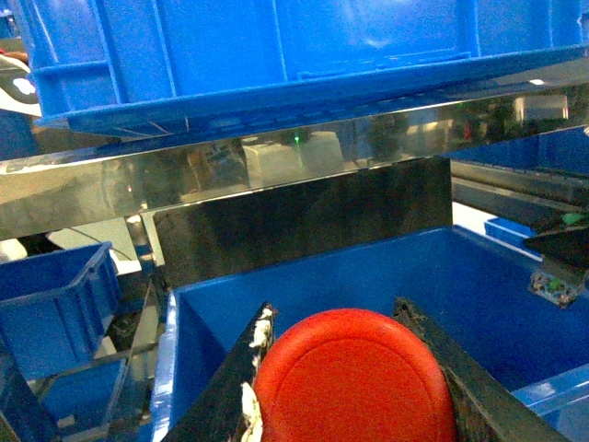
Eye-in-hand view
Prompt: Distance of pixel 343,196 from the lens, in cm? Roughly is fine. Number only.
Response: 58

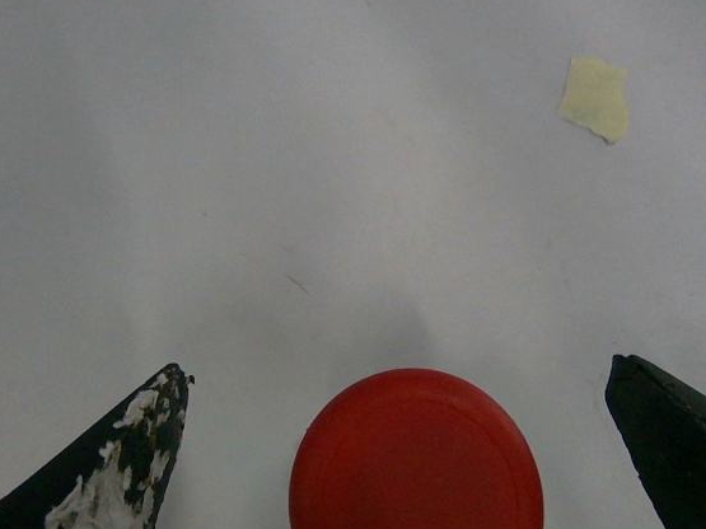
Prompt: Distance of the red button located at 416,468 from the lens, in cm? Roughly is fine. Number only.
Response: 7

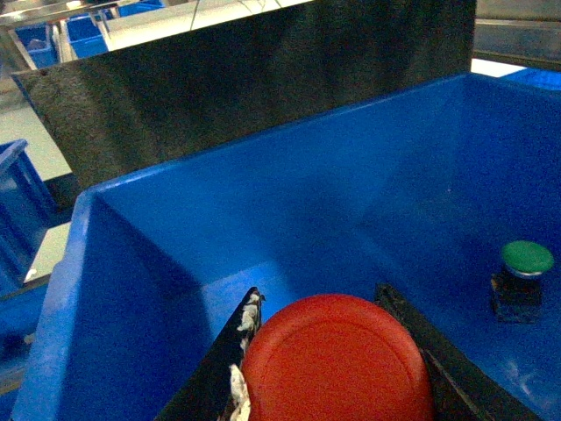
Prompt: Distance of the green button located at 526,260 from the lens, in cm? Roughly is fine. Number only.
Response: 30

